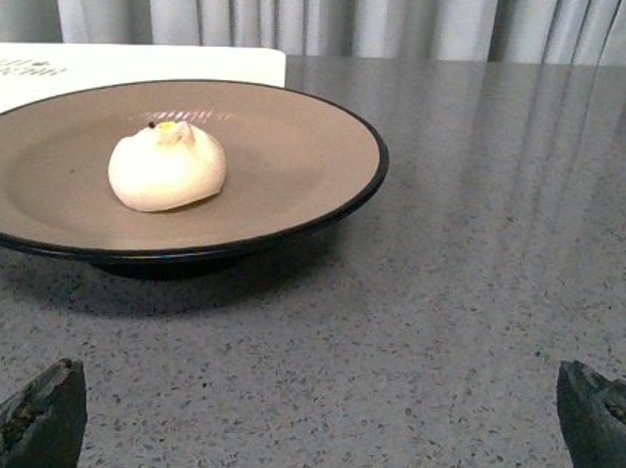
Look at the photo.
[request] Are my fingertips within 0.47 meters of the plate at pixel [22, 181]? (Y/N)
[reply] Y.
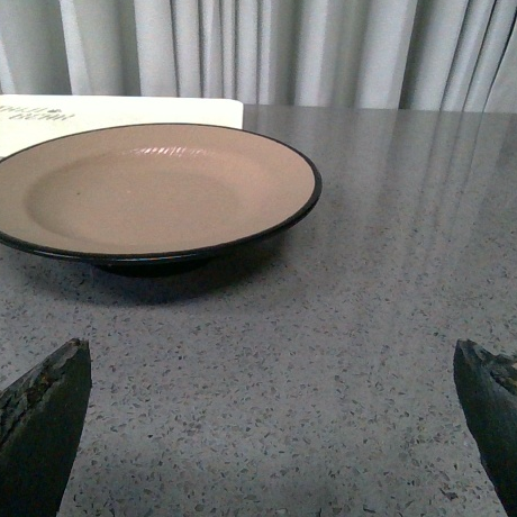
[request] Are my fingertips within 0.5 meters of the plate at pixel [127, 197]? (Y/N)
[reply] Y.
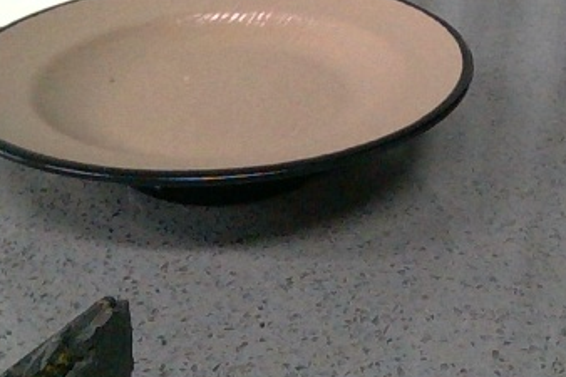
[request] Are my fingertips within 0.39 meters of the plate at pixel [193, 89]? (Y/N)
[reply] Y.
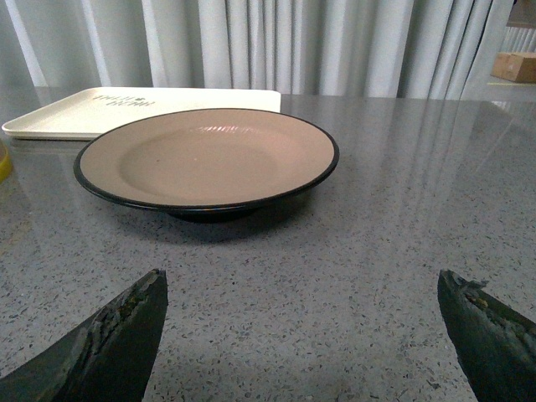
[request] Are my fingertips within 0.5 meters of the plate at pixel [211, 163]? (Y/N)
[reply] Y.
